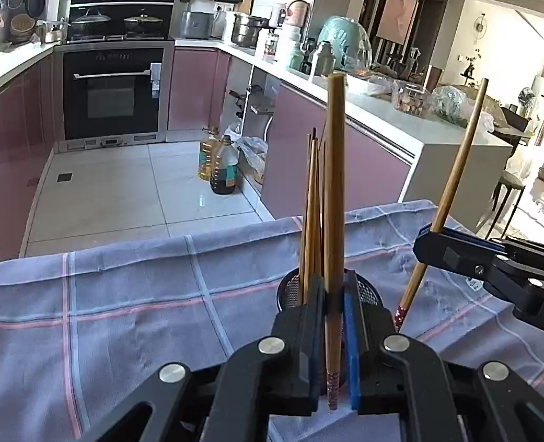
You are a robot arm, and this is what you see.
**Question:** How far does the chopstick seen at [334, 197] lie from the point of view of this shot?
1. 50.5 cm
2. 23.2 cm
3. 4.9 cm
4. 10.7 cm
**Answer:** 4

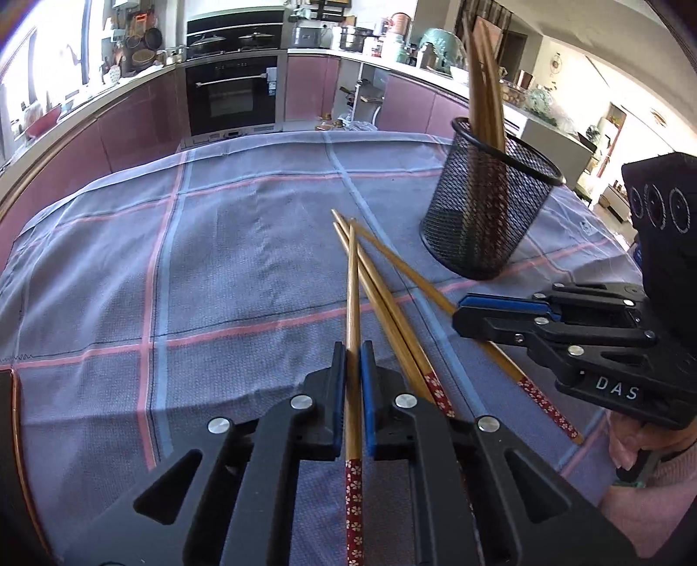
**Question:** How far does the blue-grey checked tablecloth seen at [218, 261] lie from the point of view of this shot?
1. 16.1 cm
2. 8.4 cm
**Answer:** 1

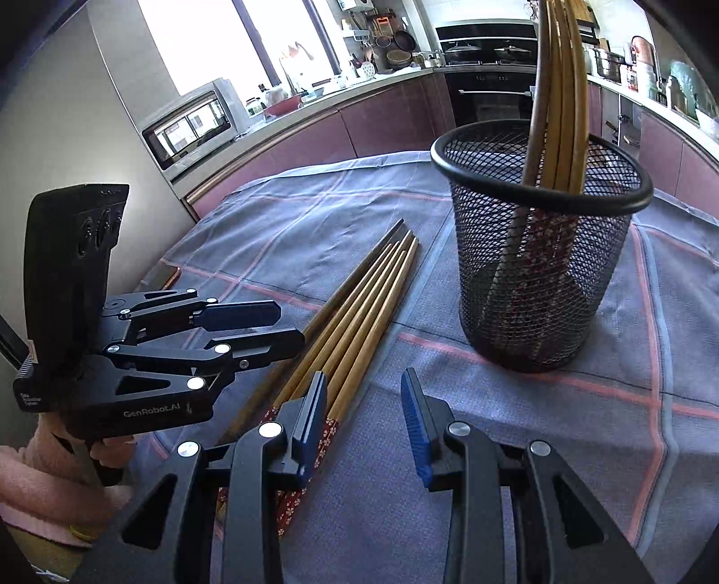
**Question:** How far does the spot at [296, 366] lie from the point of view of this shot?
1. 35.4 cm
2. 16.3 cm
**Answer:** 2

